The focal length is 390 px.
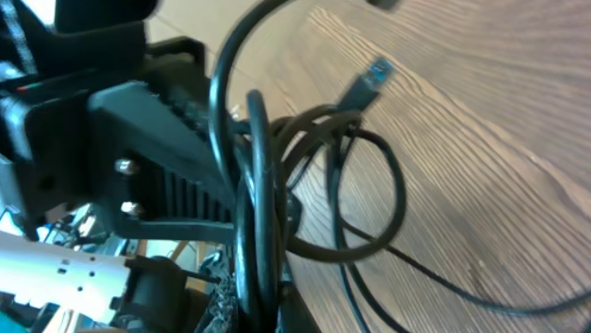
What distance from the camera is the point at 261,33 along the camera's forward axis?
859 mm

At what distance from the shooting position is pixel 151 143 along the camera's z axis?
0.419 feet

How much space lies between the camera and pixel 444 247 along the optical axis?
0.328m

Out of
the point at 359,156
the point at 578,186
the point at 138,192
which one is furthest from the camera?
the point at 359,156

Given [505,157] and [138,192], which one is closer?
[138,192]

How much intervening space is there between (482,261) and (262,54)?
706 mm

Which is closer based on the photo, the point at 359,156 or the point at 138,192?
the point at 138,192

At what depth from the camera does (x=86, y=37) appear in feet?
0.465

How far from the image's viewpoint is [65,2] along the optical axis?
0.108 m

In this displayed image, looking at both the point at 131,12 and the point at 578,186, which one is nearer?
the point at 131,12

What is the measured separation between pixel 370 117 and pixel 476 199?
0.199 m

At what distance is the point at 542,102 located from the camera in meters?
0.316

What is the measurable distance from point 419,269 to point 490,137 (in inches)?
5.06

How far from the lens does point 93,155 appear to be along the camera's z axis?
0.451 feet

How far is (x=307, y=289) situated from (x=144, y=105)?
35.8 centimetres

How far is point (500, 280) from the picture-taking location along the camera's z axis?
28.2 centimetres

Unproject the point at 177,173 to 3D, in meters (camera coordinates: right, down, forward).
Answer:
(-0.041, 0.002, 0.131)

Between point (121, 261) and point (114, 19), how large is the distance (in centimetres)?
37.5

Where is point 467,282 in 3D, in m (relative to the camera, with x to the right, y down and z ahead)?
(0.129, 0.087, 0.299)

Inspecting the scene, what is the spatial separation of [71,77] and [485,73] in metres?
0.361

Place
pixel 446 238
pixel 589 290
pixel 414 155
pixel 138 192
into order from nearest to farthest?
pixel 138 192 → pixel 589 290 → pixel 446 238 → pixel 414 155

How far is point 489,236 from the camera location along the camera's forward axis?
30.3cm

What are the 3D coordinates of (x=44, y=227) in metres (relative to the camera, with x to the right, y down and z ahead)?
(-0.099, 0.024, 0.146)
